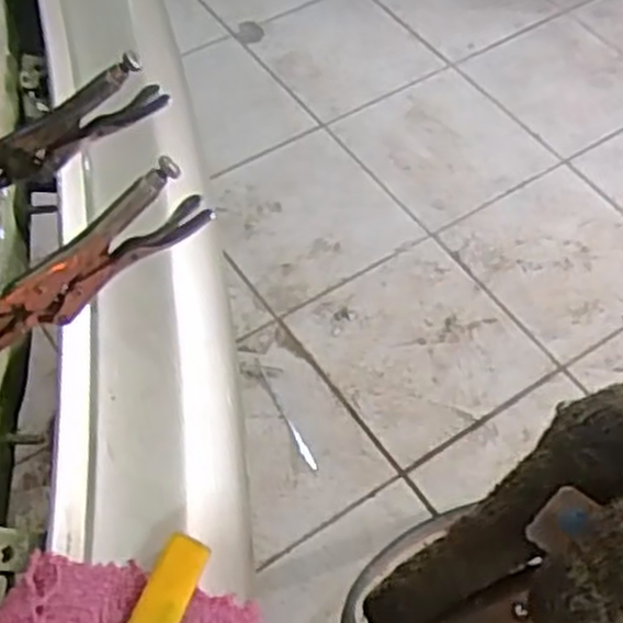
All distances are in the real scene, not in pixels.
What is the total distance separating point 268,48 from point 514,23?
1.778 ft

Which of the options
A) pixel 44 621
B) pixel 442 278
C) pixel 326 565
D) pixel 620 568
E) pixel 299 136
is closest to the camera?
pixel 620 568

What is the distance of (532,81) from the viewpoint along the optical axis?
1748mm

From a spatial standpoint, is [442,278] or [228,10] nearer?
[442,278]

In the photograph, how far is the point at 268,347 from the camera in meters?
1.331

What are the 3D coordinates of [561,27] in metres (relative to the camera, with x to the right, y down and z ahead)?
(0.541, -0.616, 1.879)

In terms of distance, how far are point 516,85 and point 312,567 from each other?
1.080 meters

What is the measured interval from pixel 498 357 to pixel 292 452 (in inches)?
14.26

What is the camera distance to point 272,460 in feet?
3.998

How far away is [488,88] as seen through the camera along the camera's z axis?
174.5 centimetres

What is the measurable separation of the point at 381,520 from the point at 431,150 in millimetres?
742

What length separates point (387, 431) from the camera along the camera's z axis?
1.244 m

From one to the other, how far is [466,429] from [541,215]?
1.525ft

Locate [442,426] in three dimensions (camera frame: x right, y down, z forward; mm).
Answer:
(189, 166, 1251)

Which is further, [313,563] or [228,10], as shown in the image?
[228,10]

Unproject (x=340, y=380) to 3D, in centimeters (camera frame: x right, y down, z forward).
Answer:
(4.4, 10.3, 129.9)

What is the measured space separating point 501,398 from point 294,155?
0.606 metres

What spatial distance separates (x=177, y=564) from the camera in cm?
44.0

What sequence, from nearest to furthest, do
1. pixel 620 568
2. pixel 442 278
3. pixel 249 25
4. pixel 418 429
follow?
pixel 620 568 → pixel 418 429 → pixel 442 278 → pixel 249 25

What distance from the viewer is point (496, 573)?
0.283 metres

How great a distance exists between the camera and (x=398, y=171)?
1.584m

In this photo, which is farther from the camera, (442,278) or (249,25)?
(249,25)

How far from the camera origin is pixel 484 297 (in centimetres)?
140.5
